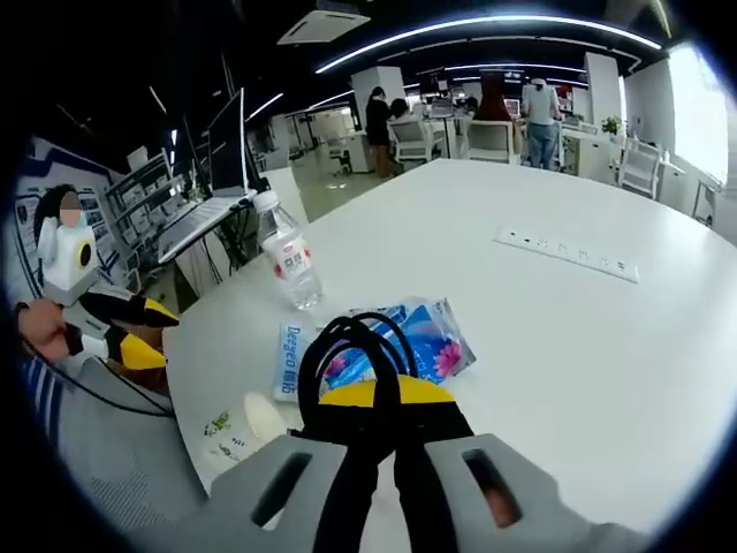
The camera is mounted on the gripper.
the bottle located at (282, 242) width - 5 cm
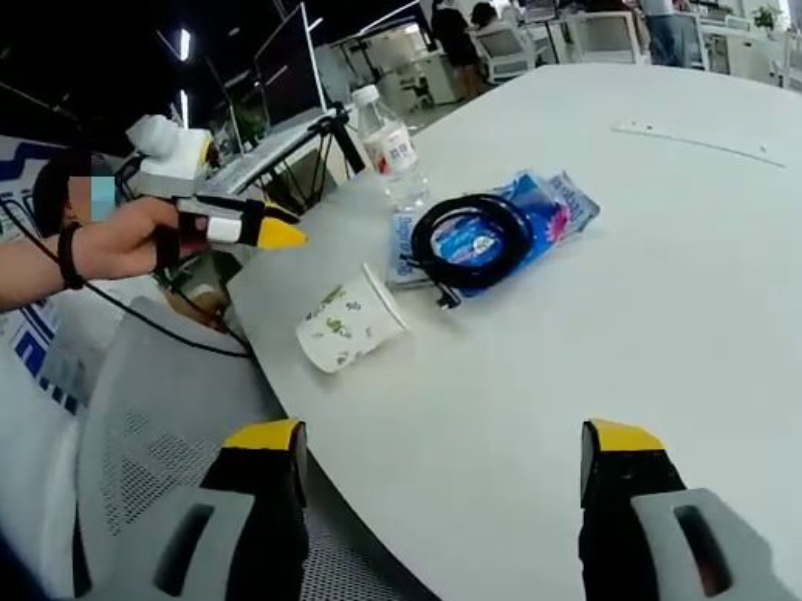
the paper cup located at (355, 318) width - 6 cm
